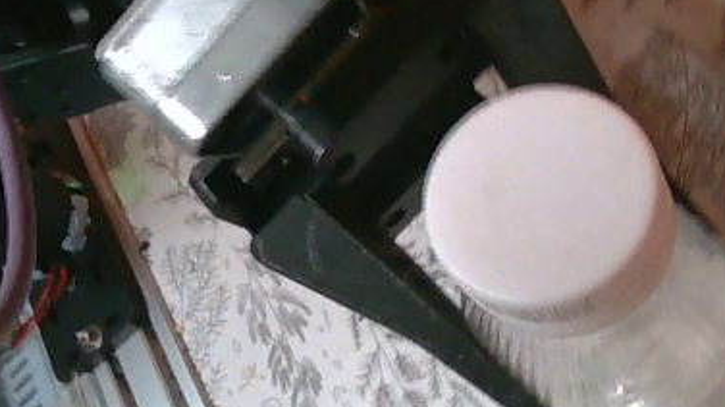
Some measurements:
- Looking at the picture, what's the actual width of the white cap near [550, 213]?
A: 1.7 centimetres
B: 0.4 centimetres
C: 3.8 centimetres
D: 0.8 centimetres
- C: 3.8 centimetres
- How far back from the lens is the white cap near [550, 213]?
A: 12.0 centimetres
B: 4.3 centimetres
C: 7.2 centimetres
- A: 12.0 centimetres
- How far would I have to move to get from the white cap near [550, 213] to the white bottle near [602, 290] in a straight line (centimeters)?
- 1.4 centimetres.
